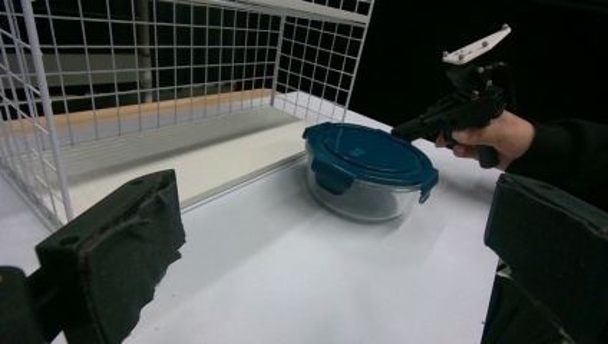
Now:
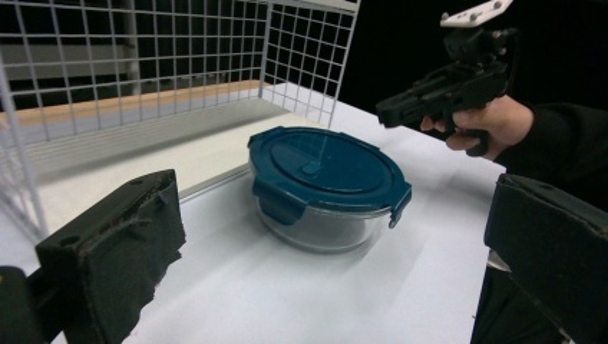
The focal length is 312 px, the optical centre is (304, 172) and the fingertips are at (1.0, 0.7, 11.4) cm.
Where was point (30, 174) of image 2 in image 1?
[63, 175]
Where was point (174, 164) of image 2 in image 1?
[191, 168]
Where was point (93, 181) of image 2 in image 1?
[114, 184]
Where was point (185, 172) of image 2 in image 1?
[202, 176]
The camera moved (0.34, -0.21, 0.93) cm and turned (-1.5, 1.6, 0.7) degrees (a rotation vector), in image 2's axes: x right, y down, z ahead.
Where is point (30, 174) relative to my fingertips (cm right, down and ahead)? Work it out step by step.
Same point in image 1: (63, 175)
Lens distortion: small
Without the rotation = (63, 175) rotated by (1.5, -1.6, -0.7) degrees = (49, 170)
Parallax in x = 49 - 30 = 19 px
Pixels from centre = 49 - 304 = -255 px
Depth = (focal length * move right - pixels from centre * move ahead) / parallax = (312 * 0.34 - (-255) * 0.93) / 19 = (106.08 - (-237.15)) / 19 = 343.23 / 19 = 18.1 cm
Right of the camera = (x - centre x) * depth / focal length = (30 - 304) * 18.1 / 312 = -15.9 cm
Down from the camera = (y - centre y) * depth / focal length = (174 - 172) * 18.1 / 312 = 0.1 cm
Offset = (right, down, depth) - fingertips = (-15.9, 0.1, 18.1) - (1.0, 0.7, 11.4) = (-16.9, -0.6, 6.7) cm
Between the fingers? no
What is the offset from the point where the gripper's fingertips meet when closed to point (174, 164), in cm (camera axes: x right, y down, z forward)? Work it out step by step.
Same point in image 1: (191, 168)
Lens distortion: small
Without the rotation = (191, 168) rotated by (1.5, -1.6, -0.7) degrees = (181, 161)
Parallax in x = 181 - 174 = 7 px, too small to triangulate
Estimated depth ~ 33.5 cm
Right of the camera = (x - centre x) * depth / focal length = (174 - 304) * 33.5 / 312 = -14.0 cm
Down from the camera = (y - centre y) * depth / focal length = (164 - 172) * 33.5 / 312 = -0.9 cm
Offset = (right, down, depth) - fingertips = (-14.0, -0.9, 33.5) - (1.0, 0.7, 11.4) = (-15.0, -1.6, 22.1) cm
Between the fingers? no
